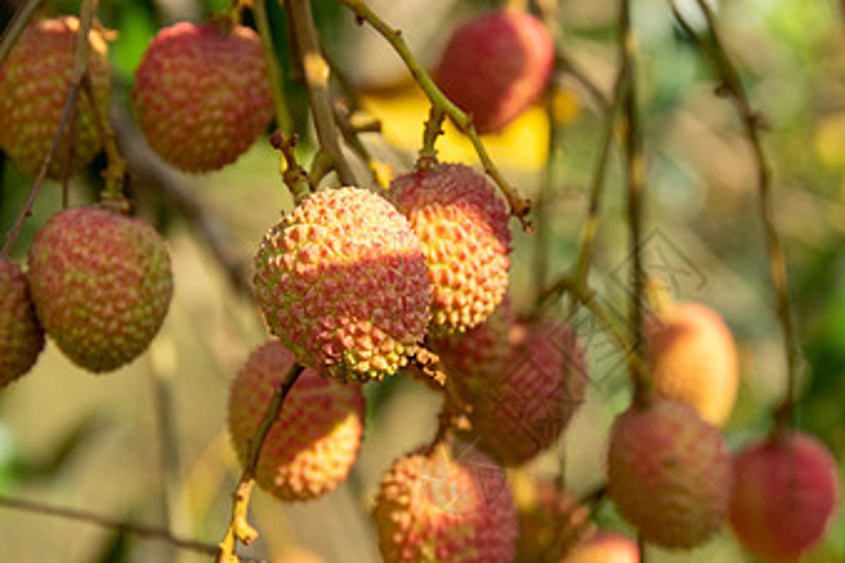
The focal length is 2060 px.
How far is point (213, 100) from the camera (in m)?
0.42
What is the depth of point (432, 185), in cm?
38.0
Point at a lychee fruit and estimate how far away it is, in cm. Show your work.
Position in the image: (345, 285)
Endpoints: (315, 193), (375, 377)
Apparent span = √((375 − 315)² + (377 − 193)²) = 194 px
Actual span ≈ 3.3 cm
Distance from the camera = focal length × actual span ÷ apparent span = 2060 × 3.3 ÷ 194 = 35.0 cm
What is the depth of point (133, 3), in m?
0.54
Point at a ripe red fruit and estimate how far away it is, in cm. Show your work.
Position in the image: (783, 496)
Endpoints: (766, 559), (801, 434)
Apparent span = √((801 − 766)² + (559 − 434)²) = 130 px
Actual span ≈ 3.3 cm
Distance from the camera = focal length × actual span ÷ apparent span = 2060 × 3.3 ÷ 130 = 52.3 cm
